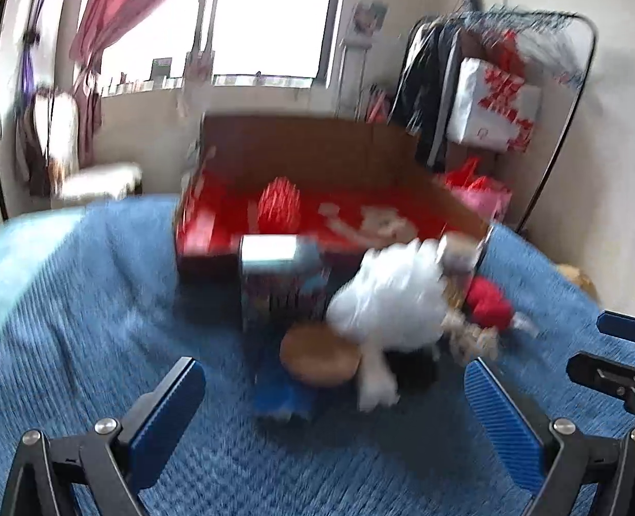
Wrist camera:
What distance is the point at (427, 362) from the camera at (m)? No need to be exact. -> 0.24 metres.
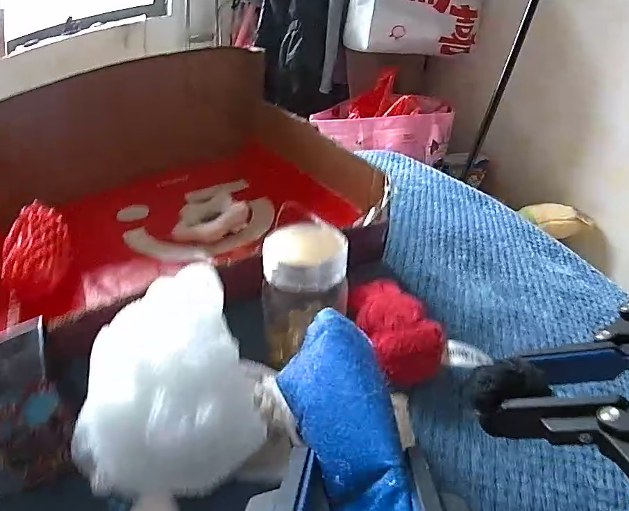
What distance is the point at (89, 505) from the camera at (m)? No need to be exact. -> 0.16 metres.
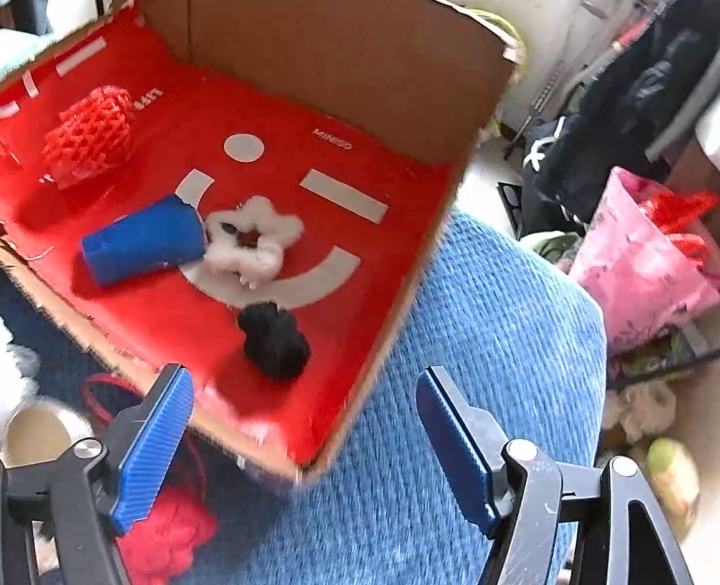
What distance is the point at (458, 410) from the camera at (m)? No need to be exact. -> 0.09 metres.
